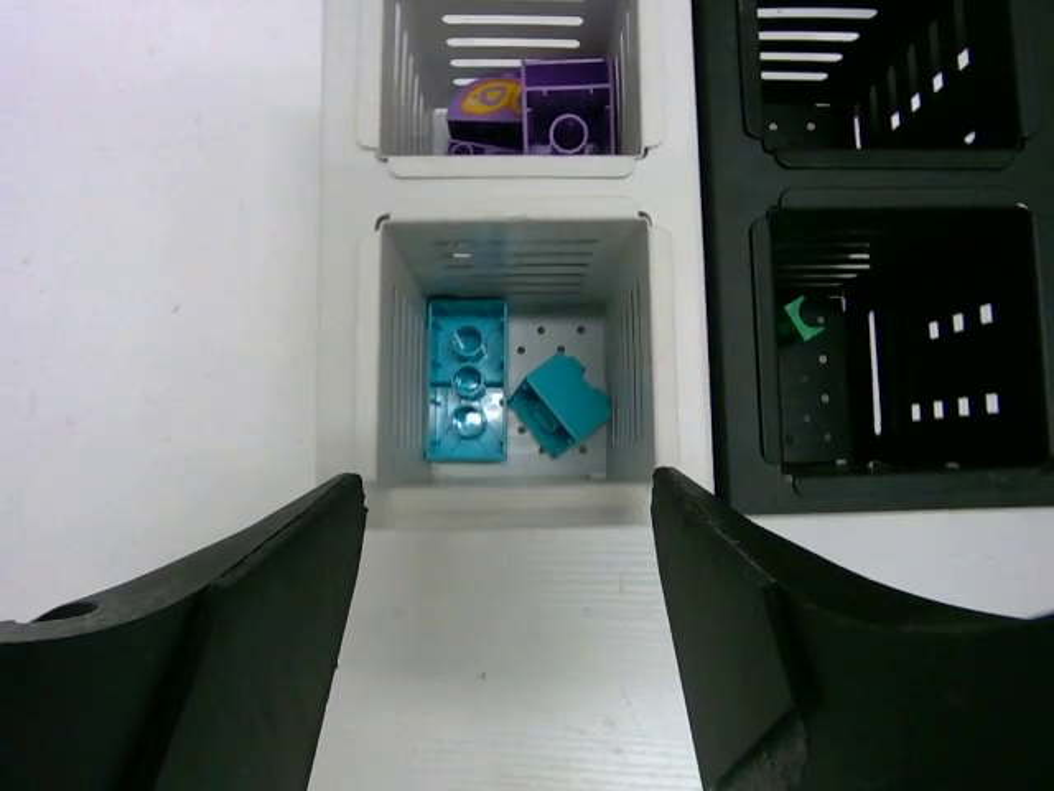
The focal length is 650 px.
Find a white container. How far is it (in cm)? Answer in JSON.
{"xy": [407, 58], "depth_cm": 21.9}
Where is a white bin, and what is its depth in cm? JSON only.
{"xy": [583, 272], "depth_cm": 23.4}
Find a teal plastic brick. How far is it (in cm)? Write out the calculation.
Position in the image: (554, 402)
Endpoints: (533, 370), (586, 436)
Size in pixels = sqrt((586 - 533)^2 + (436 - 370)^2) = 85 px
True size ≈ 3.2 cm
Distance from the camera = focal length * true size / size in pixels = 650 * 3.2 / 85 = 24.5 cm
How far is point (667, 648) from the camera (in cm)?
29.8
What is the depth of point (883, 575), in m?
0.303
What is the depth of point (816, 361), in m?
0.286
